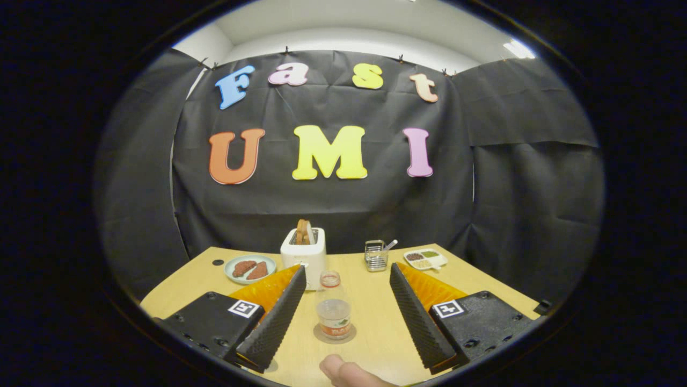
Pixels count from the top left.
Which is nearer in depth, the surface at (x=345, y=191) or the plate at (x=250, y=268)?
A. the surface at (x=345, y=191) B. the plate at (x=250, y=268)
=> B
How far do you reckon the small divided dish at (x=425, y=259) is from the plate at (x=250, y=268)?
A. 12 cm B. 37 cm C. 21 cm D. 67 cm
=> D
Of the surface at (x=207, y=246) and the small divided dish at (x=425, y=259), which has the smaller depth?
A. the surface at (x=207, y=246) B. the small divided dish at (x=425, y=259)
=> B
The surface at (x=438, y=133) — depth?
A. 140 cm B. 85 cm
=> B
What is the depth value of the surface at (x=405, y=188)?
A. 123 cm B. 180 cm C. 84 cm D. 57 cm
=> C
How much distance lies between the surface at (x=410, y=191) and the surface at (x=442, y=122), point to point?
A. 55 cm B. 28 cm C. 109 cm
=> A
